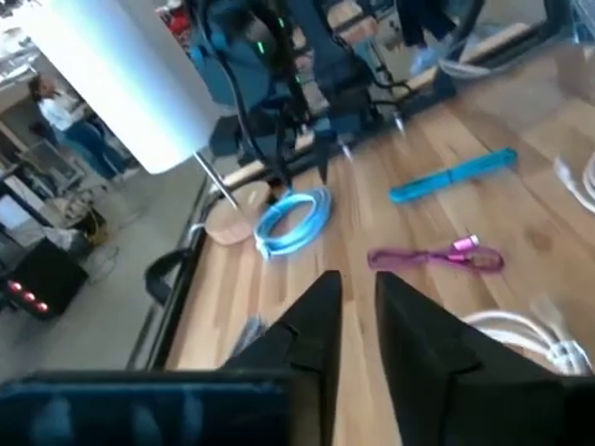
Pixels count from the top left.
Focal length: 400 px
I need to know which of the point at (4, 356) and the point at (288, 104) is farther from the camera.
[a] the point at (4, 356)
[b] the point at (288, 104)
[a]
dist the point at (533, 98) to the point at (258, 281)?
[a] 10.7 cm
[b] 48.2 cm
[c] 22.7 cm
[b]
Work out how far the point at (6, 73) is from the camera's viewpoint.
[a] 234.5 cm
[b] 429.3 cm
[c] 70.0 cm
[d] 128.1 cm
[b]
What is the depth value of the point at (258, 281)?
[a] 58.1 cm
[b] 7.5 cm
[c] 29.4 cm
[d] 14.9 cm
[a]
What distance is the point at (332, 265) from the camera at?
[a] 51.9 cm
[b] 15.4 cm
[c] 23.0 cm
[d] 34.6 cm
[a]
need distance the point at (332, 265) to the point at (110, 278)
[a] 169.2 cm
[b] 1321.5 cm
[c] 335.7 cm
[d] 666.1 cm
[c]
